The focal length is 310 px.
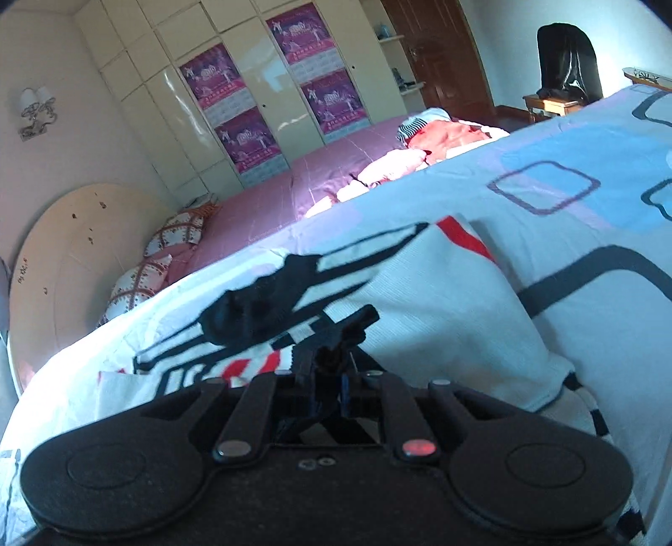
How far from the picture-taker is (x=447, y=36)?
7.271 feet

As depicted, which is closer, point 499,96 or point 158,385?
point 158,385

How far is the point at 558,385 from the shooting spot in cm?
13.7

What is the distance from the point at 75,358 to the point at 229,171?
7.212 feet

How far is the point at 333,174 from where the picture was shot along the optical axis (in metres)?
1.274

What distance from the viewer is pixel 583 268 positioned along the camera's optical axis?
0.192 metres

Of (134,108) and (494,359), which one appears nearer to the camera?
(494,359)

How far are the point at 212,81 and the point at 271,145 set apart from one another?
74.1 cm

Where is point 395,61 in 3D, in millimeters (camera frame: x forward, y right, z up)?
(2338, 625, 2119)

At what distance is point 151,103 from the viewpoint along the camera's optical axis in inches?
74.28

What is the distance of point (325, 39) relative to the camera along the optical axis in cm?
184.3

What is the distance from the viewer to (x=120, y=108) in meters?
1.828

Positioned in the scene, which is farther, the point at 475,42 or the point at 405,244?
the point at 475,42

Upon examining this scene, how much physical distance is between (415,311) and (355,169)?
110.9 cm

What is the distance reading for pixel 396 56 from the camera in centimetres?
231.3

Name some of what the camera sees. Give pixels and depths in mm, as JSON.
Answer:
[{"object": "garment", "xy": [413, 315], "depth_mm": 222}]

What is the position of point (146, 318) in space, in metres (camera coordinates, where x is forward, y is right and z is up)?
(0.440, -0.293, -0.051)

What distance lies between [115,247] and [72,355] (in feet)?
3.936
